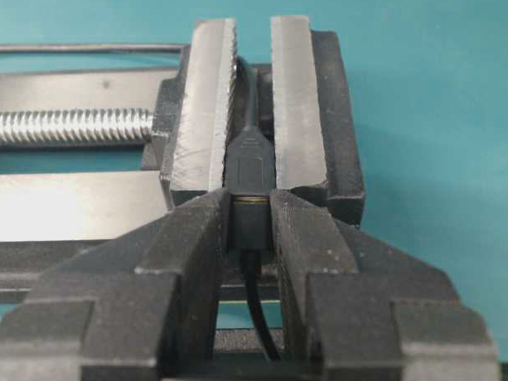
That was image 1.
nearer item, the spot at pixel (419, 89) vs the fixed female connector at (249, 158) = The fixed female connector at (249, 158)
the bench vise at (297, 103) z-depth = 21.9 centimetres
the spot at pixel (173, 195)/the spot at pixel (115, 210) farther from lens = The spot at pixel (115, 210)
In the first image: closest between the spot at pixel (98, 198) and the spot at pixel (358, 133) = The spot at pixel (98, 198)
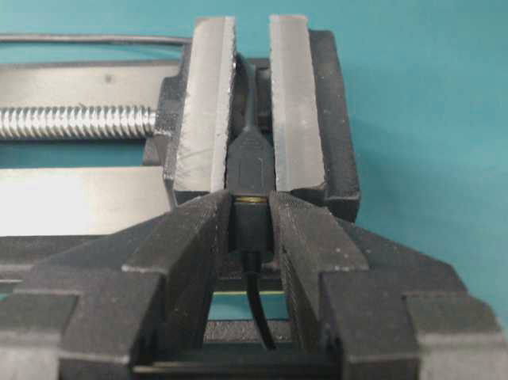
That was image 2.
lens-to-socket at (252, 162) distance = 19.5 centimetres
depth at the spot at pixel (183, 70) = 24.5 centimetres
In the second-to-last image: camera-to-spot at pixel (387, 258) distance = 9.8 centimetres
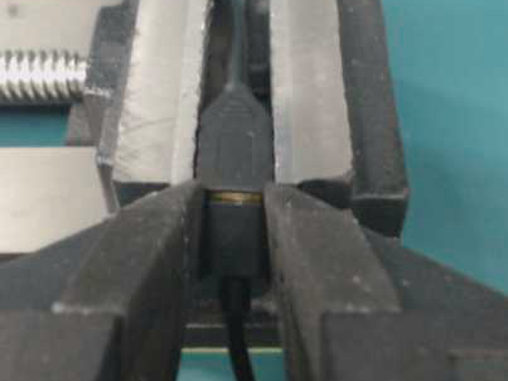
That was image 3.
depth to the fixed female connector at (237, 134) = 19.7 centimetres
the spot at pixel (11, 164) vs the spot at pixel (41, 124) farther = The spot at pixel (41, 124)
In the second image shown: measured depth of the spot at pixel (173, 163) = 19.9 centimetres
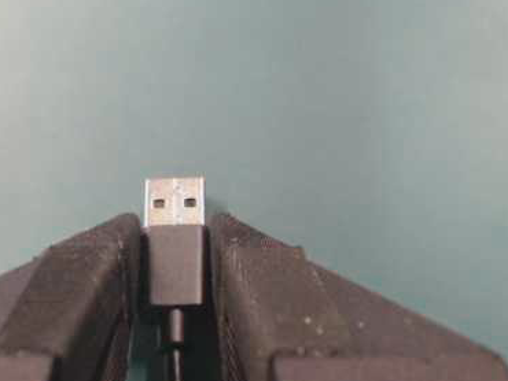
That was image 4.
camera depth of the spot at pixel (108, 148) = 18.1 centimetres
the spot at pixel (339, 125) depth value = 18.5 centimetres
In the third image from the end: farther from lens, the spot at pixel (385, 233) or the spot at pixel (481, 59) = The spot at pixel (481, 59)
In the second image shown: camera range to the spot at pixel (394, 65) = 33.9 centimetres
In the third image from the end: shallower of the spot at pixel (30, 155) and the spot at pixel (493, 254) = The spot at pixel (493, 254)
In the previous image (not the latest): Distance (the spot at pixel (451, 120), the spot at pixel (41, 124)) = 14.3 centimetres
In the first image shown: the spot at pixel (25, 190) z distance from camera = 23.1 centimetres
